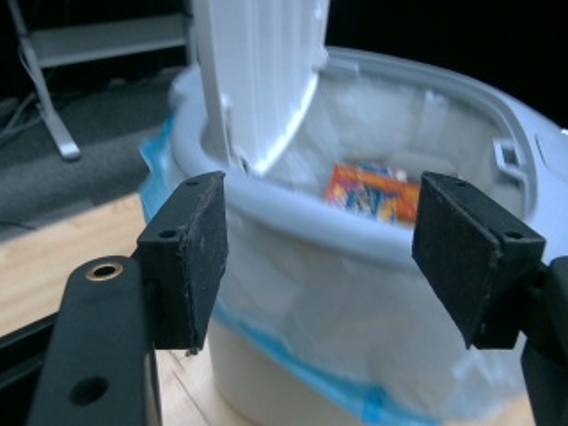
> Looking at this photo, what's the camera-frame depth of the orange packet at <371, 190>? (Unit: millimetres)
Roughly 294 millimetres from the viewpoint.
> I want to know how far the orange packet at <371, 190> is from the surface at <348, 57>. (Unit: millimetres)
About 98 millimetres.
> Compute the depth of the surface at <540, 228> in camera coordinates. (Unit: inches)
It's 5.9 inches away.
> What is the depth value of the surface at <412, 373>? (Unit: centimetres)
About 17.3 centimetres from the camera.
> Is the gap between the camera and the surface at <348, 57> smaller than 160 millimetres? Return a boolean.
False
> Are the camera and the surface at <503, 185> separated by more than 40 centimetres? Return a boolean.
False
